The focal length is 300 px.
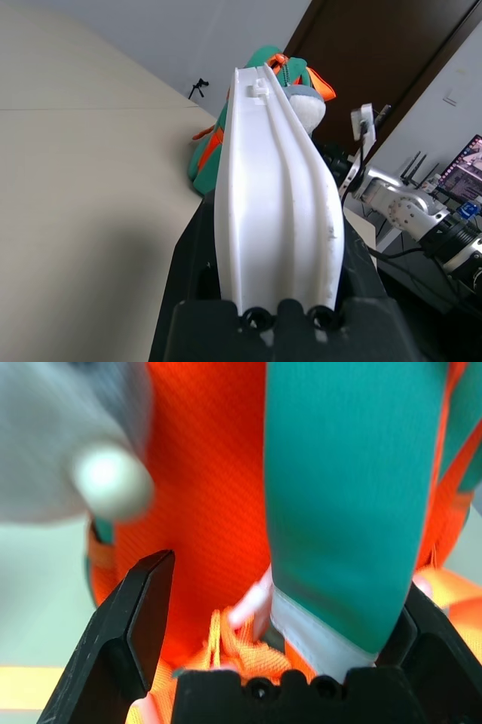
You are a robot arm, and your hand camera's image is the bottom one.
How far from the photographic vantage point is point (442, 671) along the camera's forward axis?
6.9cm

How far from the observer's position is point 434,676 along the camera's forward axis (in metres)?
0.071

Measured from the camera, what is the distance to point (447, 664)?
0.067 metres

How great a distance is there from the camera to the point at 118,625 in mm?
75

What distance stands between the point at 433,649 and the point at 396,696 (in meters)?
0.022

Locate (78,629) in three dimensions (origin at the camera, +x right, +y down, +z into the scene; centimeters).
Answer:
(-11.4, 6.3, 21.3)

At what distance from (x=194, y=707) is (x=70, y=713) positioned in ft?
0.077

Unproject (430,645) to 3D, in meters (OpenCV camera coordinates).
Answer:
(0.048, 0.026, 0.072)

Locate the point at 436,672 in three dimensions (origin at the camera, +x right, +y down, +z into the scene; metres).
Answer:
(0.049, 0.031, 0.071)

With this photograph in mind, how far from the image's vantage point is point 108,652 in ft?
0.234

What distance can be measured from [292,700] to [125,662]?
43 millimetres

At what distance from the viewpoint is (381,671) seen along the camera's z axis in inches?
2.46

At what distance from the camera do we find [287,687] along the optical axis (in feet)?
0.199

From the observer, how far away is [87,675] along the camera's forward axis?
6.2 cm

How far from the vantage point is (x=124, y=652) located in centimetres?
7.3

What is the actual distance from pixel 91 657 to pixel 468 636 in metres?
0.283
